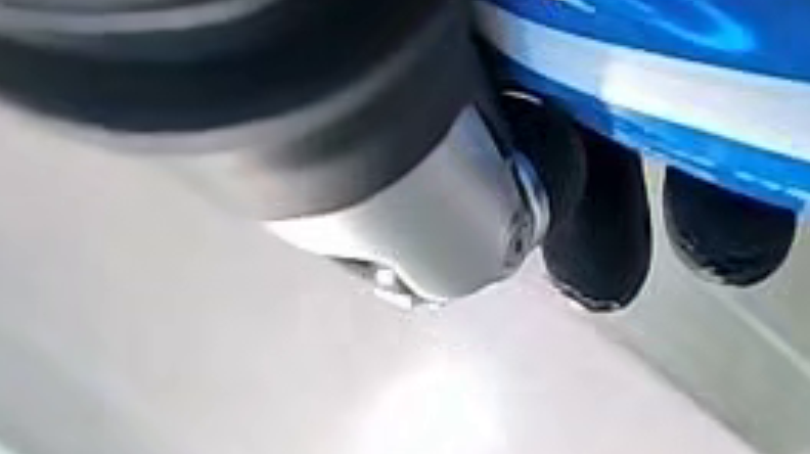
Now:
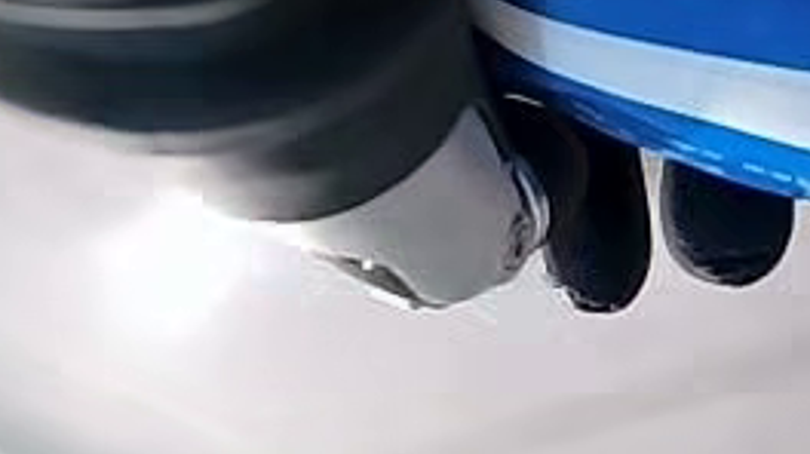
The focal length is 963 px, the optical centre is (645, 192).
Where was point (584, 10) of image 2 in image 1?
moved
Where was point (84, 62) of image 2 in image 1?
on the gripper
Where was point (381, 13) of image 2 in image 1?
on the gripper
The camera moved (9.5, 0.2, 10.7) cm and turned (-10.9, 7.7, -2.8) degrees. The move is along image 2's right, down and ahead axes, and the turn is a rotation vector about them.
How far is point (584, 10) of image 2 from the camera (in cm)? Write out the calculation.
Same point in image 1: it moved, so can't triangulate
Depth ≈ 8.8 cm
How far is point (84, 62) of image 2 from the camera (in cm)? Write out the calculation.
Same point in image 1: it moves with the camera, so can't triangulate
Depth ≈ 7.1 cm
